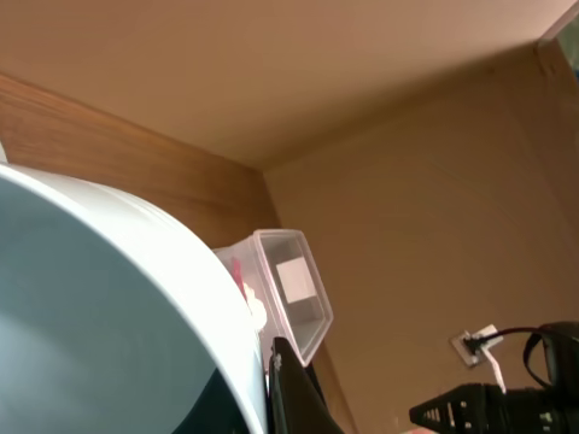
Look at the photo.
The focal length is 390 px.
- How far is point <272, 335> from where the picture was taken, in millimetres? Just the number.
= 484
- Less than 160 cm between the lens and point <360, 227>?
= yep
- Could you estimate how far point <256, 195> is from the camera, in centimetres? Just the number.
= 95.5
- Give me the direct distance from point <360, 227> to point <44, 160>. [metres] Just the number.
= 0.801
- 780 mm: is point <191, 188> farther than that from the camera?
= nope
